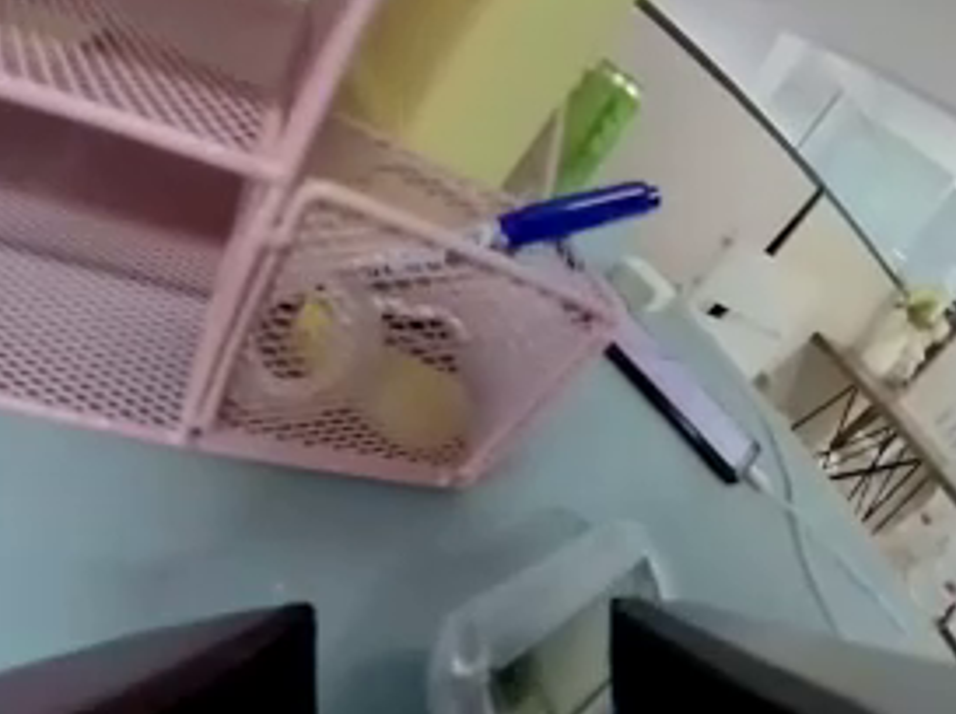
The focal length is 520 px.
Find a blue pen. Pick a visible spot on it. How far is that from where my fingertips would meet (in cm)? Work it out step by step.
Where the fingertips would meet: pixel (502, 593), depth ≈ 11.0 cm
Blue pen: pixel (565, 211), depth ≈ 15.0 cm
Ahead = object depth − fingertip depth = 15.0 − 11.0 = 4.0 cm
Right of the fingertips ≈ 2.1 cm
Down from the fingertips ≈ -9.5 cm
Distance = √(ahead² + right² + down²) = √(4.0² + 2.1² + (-9.5)²) = 10.5 cm
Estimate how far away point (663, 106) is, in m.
0.680
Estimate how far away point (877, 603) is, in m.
0.275
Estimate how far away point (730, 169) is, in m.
0.807
